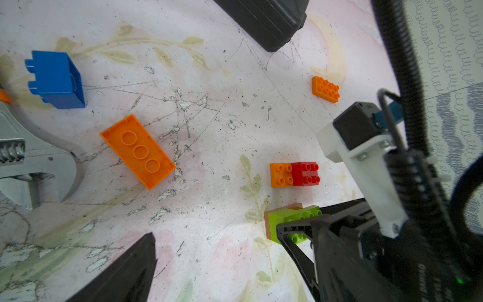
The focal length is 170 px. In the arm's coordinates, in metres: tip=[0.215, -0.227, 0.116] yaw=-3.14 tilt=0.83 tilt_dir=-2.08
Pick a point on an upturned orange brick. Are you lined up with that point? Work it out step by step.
Upturned orange brick: pixel (138, 152)
Where the gripper would land if it went straight down: (192, 217)
Offset right in the picture ≈ -0.058 m
Offset up in the picture ≈ 0.060 m
Picture right, in the arm's axes = (cos(yaw), sin(yaw)) = (cos(-3.14), sin(-3.14)) = (-1.000, -0.002)
Picture up, in the arm's axes = (-sin(yaw), cos(yaw)) = (0.002, -1.000)
Move = offset right * picture right + offset up * picture up = -0.058 * (-1.000, -0.002) + 0.060 * (0.002, -1.000) = (0.058, -0.060) m
Target = tip + move = (0.215, -0.227) + (0.058, -0.060) = (0.273, -0.287) m
Length of the move = sqrt(0.058^2 + (-0.060)^2) = 0.083 m
Lined up (within 0.02 m)? 0.083 >= 0.02, so no
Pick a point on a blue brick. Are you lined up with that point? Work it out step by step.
Blue brick: pixel (55, 81)
Where the gripper would land if it went straight down: (192, 217)
Offset right in the picture ≈ -0.116 m
Offset up in the picture ≈ 0.100 m
Picture right, in the arm's axes = (cos(yaw), sin(yaw)) = (cos(-3.14), sin(-3.14)) = (-1.000, -0.002)
Picture up, in the arm's axes = (-sin(yaw), cos(yaw)) = (0.002, -1.000)
Move = offset right * picture right + offset up * picture up = -0.116 * (-1.000, -0.002) + 0.100 * (0.002, -1.000) = (0.116, -0.100) m
Target = tip + move = (0.215, -0.227) + (0.116, -0.100) = (0.331, -0.327) m
Length of the move = sqrt(0.116^2 + (-0.100)^2) = 0.153 m
Lined up (within 0.02 m)? 0.153 >= 0.02, so no
